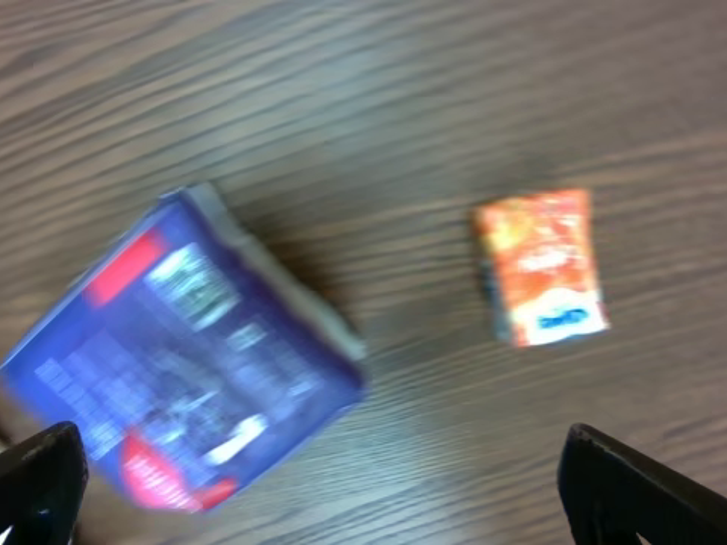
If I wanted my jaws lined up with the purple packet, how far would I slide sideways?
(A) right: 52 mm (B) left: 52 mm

B

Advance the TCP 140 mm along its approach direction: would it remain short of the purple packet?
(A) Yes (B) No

B

